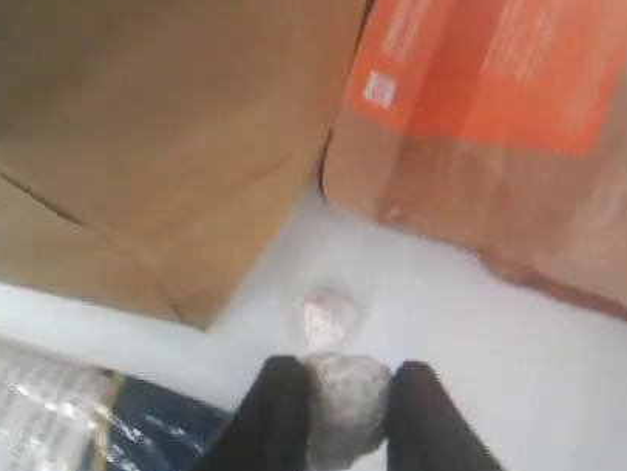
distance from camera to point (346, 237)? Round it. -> Around 25 cm
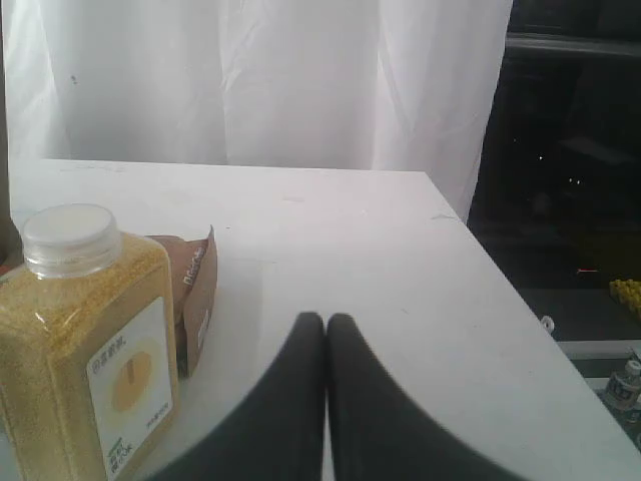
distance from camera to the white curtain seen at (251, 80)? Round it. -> Around 77 cm
